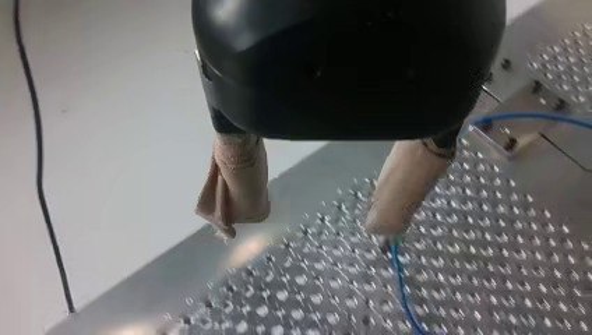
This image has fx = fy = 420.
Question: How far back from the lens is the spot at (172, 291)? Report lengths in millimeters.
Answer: 348

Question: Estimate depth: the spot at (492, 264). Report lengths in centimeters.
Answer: 36.2

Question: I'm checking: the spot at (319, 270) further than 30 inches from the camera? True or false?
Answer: False.

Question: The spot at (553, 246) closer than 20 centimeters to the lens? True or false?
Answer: False.

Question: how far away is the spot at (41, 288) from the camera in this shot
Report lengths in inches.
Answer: 13.9

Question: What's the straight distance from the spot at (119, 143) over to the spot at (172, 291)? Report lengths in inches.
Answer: 6.4

